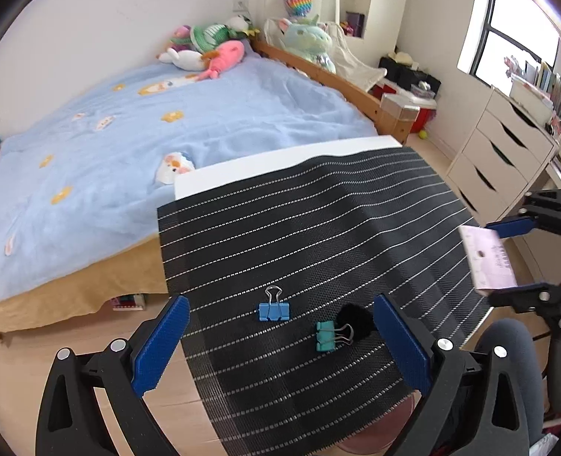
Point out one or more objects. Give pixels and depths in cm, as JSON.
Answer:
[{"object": "bed", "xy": [168, 124], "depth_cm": 51.4}, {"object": "white table", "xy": [279, 161], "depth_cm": 30.9}, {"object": "teal binder clip", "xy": [329, 335], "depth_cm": 16.9}, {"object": "blue binder clip", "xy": [274, 309], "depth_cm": 18.5}]

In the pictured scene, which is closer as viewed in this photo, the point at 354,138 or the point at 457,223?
the point at 457,223

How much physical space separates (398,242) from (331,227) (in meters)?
0.082

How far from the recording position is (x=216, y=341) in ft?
0.563

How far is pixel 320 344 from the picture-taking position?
0.168 metres

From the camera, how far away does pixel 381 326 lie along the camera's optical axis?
98mm

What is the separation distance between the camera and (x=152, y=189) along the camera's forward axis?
0.362 meters

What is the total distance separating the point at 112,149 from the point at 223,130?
31.6 cm

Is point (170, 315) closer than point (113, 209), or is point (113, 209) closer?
point (170, 315)

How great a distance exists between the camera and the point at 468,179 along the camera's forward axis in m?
0.742

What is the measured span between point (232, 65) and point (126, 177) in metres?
0.755

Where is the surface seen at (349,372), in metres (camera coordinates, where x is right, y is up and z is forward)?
(0.058, -0.121, 0.159)

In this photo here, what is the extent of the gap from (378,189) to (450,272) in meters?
0.147

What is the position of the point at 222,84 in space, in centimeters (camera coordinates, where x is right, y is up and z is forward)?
(-21.0, 52.4, 69.2)

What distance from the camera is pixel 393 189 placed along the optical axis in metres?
0.290

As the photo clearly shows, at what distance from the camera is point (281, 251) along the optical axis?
226mm

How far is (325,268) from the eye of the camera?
216mm

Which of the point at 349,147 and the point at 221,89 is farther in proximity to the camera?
the point at 221,89
